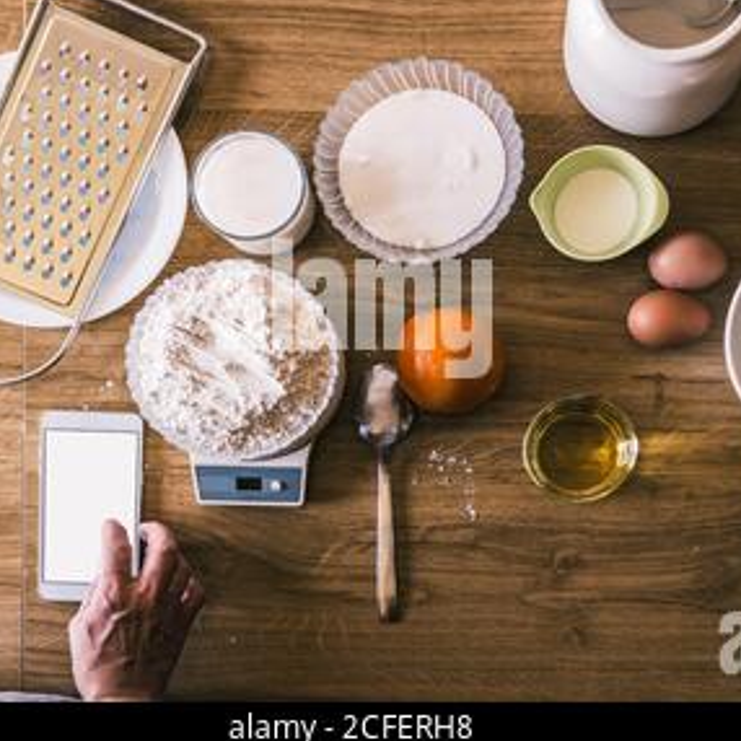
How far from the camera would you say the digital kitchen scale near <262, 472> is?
The depth is 1.42 m.
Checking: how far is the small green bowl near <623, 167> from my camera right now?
1.41 m, roughly.
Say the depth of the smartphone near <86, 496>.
1.44 m.
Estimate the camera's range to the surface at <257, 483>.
The surface at <257, 483> sits about 1.42 m away.
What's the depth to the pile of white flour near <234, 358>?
Around 1.37 m.
